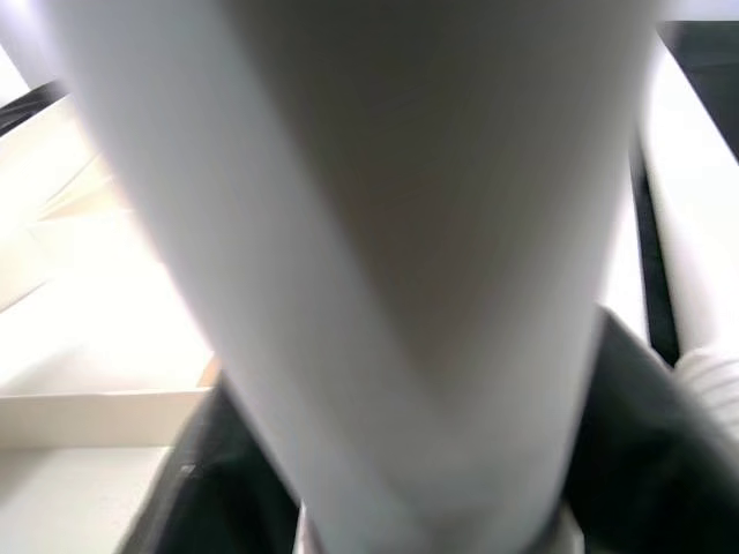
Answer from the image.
closest to lens, the leg at x=381, y=231 or the point at x=642, y=351 - the leg at x=381, y=231
depth to the point at x=509, y=90 - 0.04 meters
range the point at x=642, y=351 to the leg at x=381, y=231 - 0.05 meters
shallower of the point at x=258, y=117 and the point at x=270, y=476 - the point at x=258, y=117
